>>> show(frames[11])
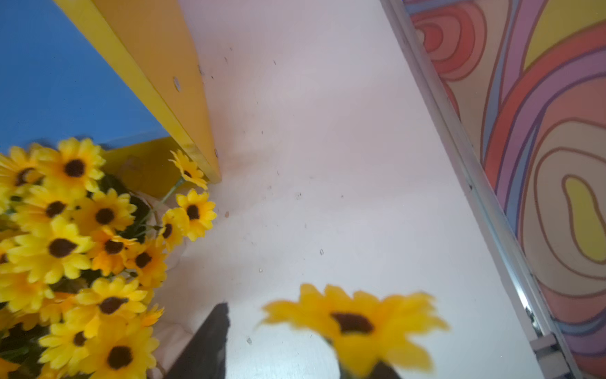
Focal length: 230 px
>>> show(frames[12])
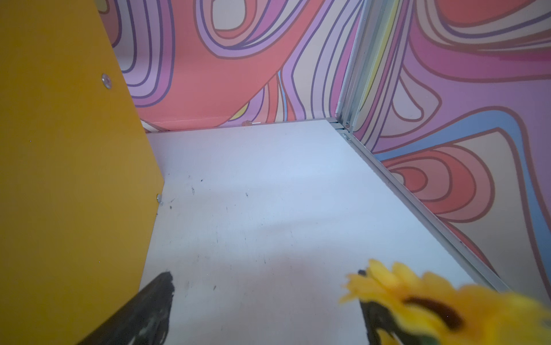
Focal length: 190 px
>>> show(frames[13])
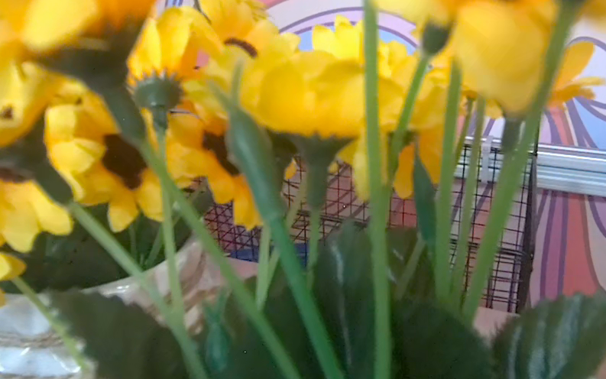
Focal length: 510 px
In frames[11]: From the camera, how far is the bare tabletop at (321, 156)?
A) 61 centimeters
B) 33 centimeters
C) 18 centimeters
B) 33 centimeters
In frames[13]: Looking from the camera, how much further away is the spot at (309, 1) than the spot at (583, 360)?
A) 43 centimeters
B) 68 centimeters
A) 43 centimeters
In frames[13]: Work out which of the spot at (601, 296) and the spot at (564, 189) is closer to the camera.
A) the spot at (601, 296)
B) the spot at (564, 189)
A) the spot at (601, 296)
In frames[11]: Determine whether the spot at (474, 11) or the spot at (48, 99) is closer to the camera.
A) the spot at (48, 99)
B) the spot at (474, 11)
A) the spot at (48, 99)
